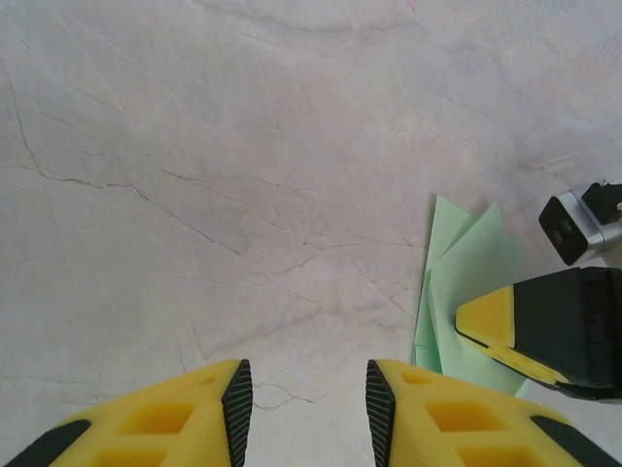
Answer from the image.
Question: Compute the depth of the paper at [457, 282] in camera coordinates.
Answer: 25.8 cm

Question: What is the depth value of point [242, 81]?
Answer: 21.5 cm

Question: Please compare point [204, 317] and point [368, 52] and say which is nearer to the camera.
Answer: point [204, 317]

